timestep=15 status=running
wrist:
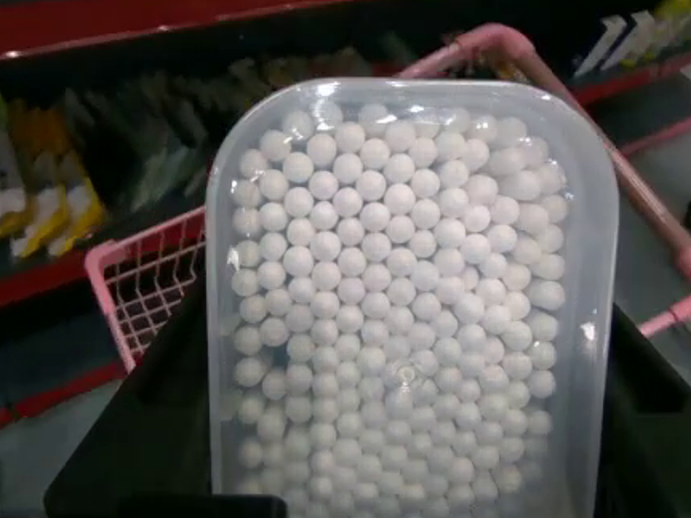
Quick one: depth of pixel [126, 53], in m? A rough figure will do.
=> Around 0.83 m.
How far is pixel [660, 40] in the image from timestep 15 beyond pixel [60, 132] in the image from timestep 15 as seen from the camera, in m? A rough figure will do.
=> Around 0.43 m.
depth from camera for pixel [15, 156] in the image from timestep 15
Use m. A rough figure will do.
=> Around 0.75 m.
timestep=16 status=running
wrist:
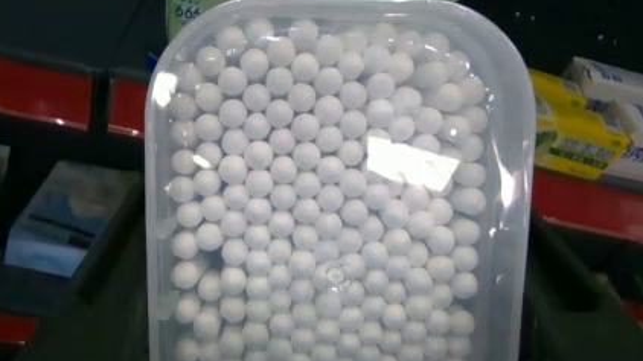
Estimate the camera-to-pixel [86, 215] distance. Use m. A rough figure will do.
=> Around 0.68 m.
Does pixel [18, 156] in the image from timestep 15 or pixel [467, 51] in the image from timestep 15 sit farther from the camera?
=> Pixel [18, 156] in the image from timestep 15.
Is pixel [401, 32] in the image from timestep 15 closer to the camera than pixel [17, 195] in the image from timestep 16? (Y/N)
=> N.
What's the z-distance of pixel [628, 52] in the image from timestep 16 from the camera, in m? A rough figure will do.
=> Around 0.67 m.
